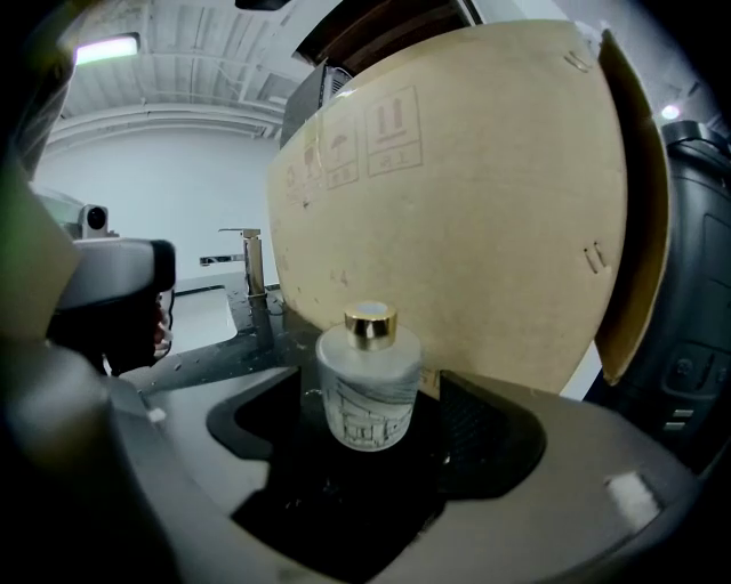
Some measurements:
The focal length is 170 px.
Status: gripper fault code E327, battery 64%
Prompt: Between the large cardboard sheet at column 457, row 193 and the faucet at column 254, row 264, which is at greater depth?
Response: The faucet, it's more distant.

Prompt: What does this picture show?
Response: It shows a wide-angle view of a frosted bottle with a gold-coloured cap at your gripper, with cardboard behind it and a sink and faucet to the left.

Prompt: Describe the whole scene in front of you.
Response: A frosted bottle with a gold-coloured cap stands between the dark gripper fingers, with a large piece of cardboard behind it. To the left is a wet black counter with a sink and a metal faucet. A white wall and a white ceiling with a bright light are in the background.

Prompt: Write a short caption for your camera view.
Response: A gold-capped frosted bottle in front of cardboard beside a sink.

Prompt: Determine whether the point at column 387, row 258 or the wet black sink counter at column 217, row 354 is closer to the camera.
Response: Going with the point at column 387, row 258.

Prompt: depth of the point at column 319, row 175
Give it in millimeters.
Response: 172 mm, roughly.

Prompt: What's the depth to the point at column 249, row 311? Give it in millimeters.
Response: About 306 mm.

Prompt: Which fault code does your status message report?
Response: The fault code reported is E327.

